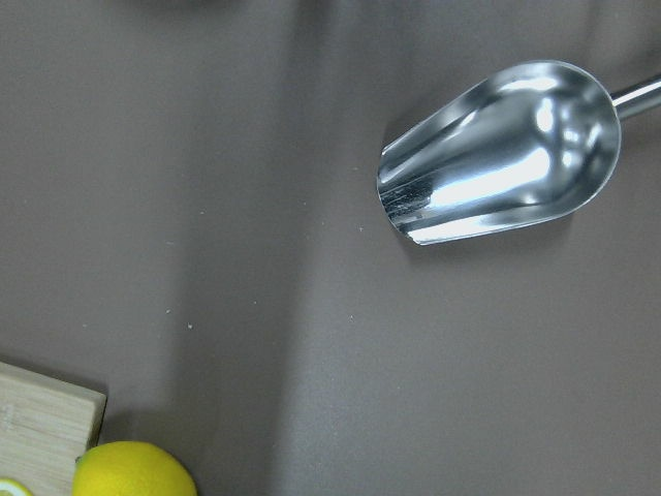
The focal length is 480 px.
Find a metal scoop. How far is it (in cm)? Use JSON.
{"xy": [522, 150], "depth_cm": 30.3}
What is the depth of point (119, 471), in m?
0.307
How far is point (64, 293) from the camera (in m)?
0.351
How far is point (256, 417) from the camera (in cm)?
34.7
